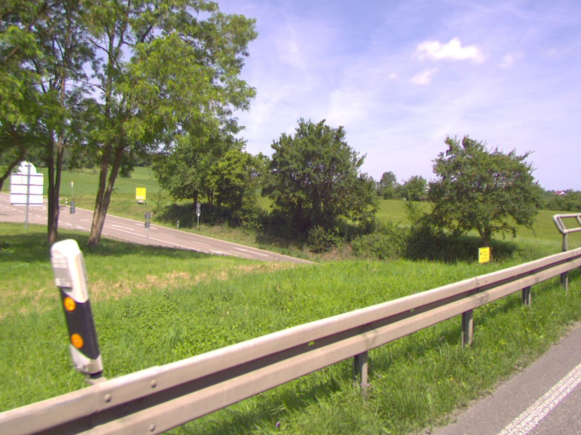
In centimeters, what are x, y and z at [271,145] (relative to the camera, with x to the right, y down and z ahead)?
(-183, -663, 4361)

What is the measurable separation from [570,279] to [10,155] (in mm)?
16699

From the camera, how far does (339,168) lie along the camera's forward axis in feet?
130

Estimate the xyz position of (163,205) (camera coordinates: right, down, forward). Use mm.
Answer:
(-18296, -1662, 64617)

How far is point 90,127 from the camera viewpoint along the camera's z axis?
1601 centimetres

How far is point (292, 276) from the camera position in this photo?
10.3m

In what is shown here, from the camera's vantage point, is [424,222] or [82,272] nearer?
[82,272]

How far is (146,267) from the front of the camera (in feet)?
46.2

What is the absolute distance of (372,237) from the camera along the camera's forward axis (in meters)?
41.2

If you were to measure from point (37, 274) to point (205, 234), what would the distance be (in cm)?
3982

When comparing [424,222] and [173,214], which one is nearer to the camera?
[424,222]

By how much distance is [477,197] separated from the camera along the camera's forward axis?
3170cm

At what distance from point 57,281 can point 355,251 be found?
32407 millimetres

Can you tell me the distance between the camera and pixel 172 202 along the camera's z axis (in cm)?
6804

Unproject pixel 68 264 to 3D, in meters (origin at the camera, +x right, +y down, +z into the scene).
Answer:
(-6.71, 1.38, 13.34)

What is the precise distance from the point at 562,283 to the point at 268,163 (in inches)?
1550

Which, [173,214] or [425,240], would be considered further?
[173,214]

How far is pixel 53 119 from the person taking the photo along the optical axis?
14.1 m

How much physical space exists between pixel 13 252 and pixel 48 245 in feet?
12.7

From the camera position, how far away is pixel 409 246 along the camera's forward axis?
3850 centimetres

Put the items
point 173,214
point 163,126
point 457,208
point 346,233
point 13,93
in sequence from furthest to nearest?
point 173,214 > point 346,233 > point 457,208 > point 163,126 > point 13,93

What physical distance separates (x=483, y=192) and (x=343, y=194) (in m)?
13.3

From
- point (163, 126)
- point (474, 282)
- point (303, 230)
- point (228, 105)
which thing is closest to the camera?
point (474, 282)
